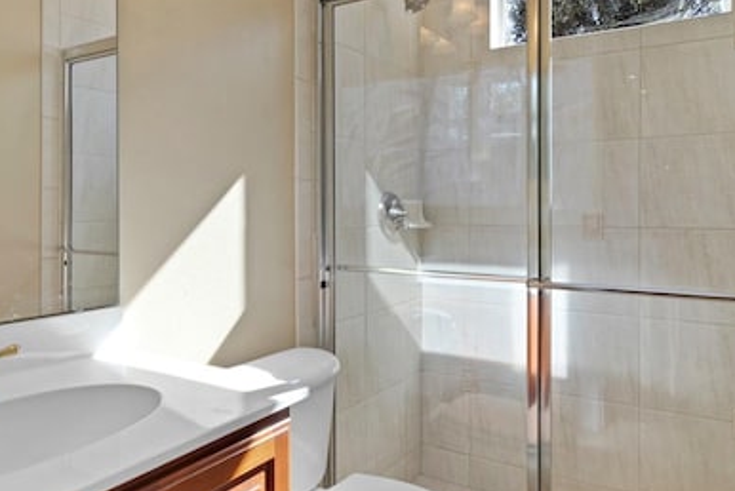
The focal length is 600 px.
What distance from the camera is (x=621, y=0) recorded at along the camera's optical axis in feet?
6.27

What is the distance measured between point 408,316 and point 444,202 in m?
0.44

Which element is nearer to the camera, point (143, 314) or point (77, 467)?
point (77, 467)

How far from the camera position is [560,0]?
182cm

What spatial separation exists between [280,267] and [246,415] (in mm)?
892

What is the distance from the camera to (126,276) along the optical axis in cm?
152

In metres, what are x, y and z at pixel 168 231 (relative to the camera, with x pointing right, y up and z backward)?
(-0.53, 0.04, -1.59)

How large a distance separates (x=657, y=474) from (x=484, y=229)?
1.02 m

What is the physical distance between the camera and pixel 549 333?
6.17 feet

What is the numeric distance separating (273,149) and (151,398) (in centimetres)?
93

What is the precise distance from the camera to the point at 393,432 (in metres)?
2.30

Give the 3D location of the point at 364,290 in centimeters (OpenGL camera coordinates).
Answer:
(-1, -16, -215)

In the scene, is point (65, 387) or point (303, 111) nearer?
point (65, 387)

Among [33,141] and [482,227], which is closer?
[33,141]

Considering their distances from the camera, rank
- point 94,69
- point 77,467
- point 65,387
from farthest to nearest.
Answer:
point 94,69 > point 65,387 > point 77,467

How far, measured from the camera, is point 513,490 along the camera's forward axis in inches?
81.5

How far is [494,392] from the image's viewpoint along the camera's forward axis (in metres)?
2.19

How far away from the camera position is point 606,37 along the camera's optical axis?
6.49 ft

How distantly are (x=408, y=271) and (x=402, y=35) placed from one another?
0.85 m

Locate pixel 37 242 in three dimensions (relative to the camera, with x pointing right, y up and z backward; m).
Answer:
(-0.75, 0.01, -1.34)

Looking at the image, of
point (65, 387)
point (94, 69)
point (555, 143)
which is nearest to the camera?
point (65, 387)

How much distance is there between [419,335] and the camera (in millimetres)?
2284

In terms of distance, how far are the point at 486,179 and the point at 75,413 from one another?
1453mm
